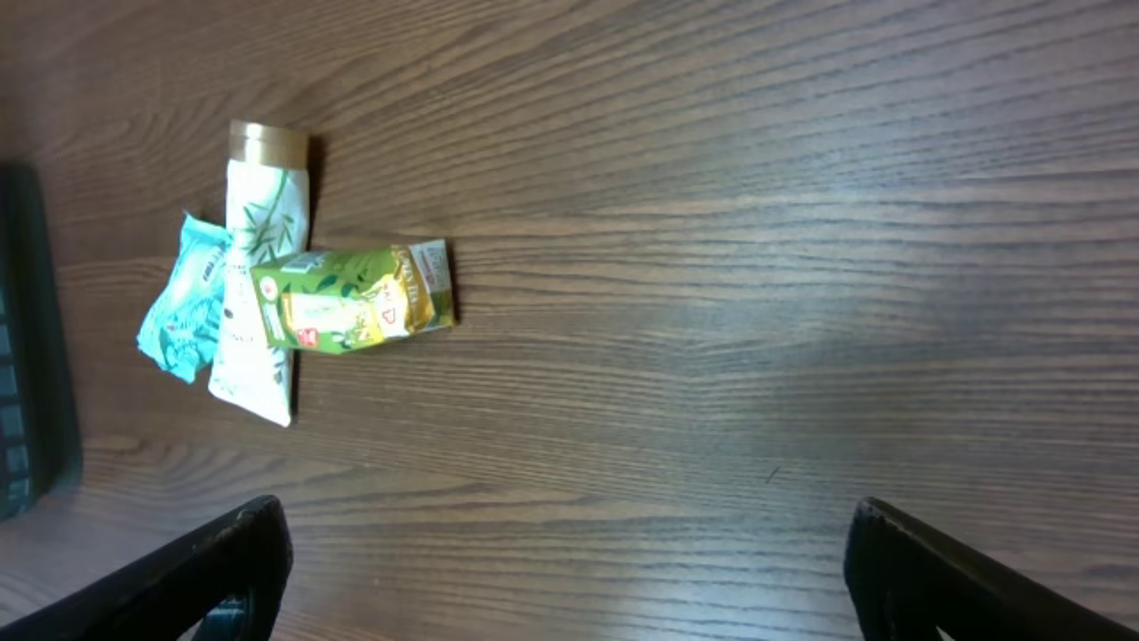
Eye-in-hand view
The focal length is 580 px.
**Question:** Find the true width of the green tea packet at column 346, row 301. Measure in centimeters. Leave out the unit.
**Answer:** 6.2

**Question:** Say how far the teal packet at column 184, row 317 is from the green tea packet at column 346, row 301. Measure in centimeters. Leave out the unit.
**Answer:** 18.7

